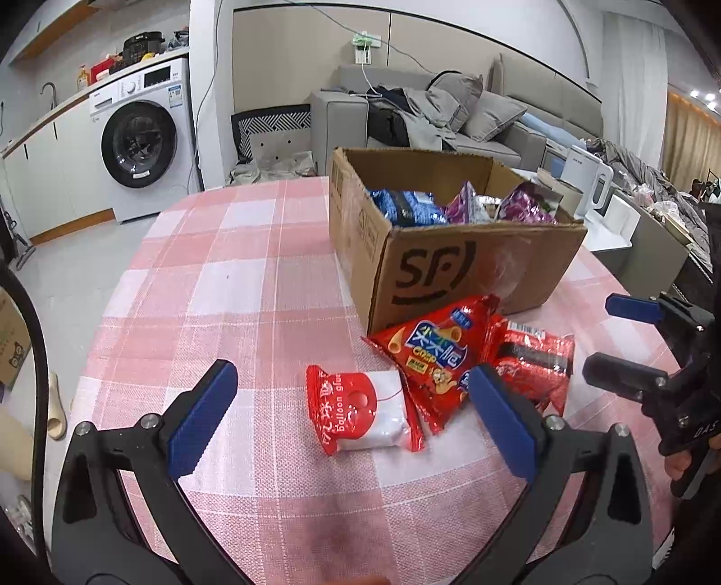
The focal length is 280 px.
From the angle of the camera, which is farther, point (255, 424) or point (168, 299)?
point (168, 299)

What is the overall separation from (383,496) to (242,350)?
0.591 ft

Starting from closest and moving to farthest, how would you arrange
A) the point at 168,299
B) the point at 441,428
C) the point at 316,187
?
1. the point at 441,428
2. the point at 168,299
3. the point at 316,187

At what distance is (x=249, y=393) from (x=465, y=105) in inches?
82.75

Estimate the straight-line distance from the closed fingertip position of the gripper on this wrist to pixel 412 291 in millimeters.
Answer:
103

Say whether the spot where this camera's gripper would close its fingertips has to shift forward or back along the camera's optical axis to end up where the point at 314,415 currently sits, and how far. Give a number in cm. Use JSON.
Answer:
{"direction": "forward", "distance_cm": 5.2}

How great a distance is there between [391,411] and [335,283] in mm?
173

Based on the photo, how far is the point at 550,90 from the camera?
184.9cm

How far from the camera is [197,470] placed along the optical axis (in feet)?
0.506

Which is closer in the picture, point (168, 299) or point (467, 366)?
point (467, 366)

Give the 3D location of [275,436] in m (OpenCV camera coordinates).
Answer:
(-0.060, 0.120, 0.187)

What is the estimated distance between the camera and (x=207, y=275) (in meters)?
0.322

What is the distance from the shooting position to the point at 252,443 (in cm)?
18.1

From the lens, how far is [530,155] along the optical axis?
1.600 m

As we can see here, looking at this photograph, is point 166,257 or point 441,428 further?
point 166,257

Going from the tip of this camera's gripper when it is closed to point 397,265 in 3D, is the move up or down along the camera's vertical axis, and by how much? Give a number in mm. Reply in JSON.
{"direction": "up", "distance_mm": 47}

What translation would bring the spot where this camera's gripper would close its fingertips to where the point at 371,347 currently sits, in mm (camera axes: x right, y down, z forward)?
(18, 26, 128)

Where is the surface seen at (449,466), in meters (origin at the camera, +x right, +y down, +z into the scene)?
(0.074, 0.142, 0.172)

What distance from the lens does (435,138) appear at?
139.5cm

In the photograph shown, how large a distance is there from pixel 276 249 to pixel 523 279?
30.7 cm

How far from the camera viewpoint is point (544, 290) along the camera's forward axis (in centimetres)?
27.7

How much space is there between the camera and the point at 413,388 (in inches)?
8.11

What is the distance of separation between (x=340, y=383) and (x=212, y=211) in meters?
0.410

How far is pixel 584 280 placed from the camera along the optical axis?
355 millimetres

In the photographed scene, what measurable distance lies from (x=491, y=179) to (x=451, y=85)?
1786 mm

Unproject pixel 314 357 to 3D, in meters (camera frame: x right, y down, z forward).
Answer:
(-0.035, 0.068, 0.247)

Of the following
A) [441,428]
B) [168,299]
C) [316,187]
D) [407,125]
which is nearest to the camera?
[441,428]
